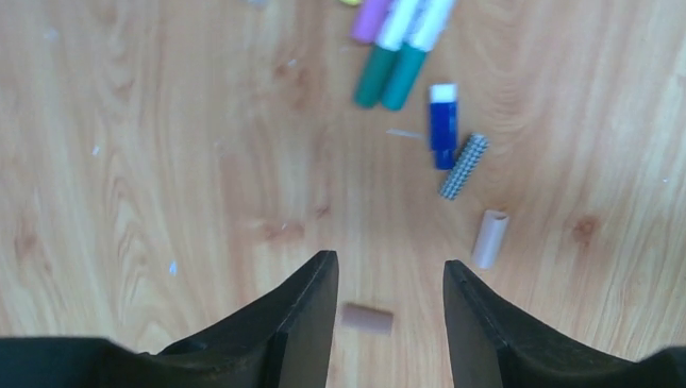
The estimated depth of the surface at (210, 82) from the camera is 0.251 metres.
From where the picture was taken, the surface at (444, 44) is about 0.215 metres away.
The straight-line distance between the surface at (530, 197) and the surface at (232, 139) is 0.163 metres.
